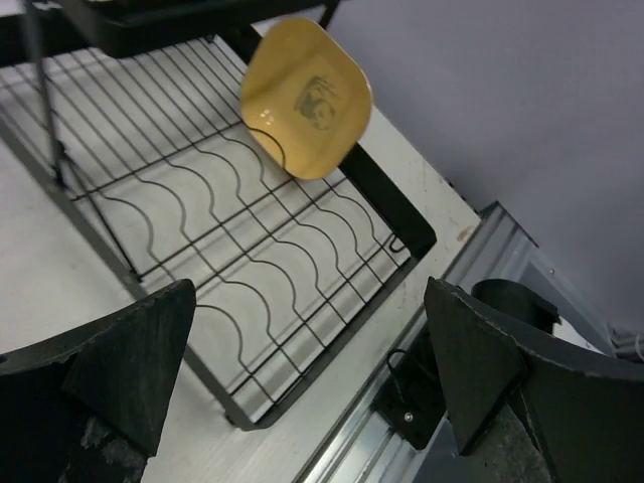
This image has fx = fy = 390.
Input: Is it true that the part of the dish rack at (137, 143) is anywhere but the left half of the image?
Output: no
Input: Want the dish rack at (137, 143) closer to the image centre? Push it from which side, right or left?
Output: left
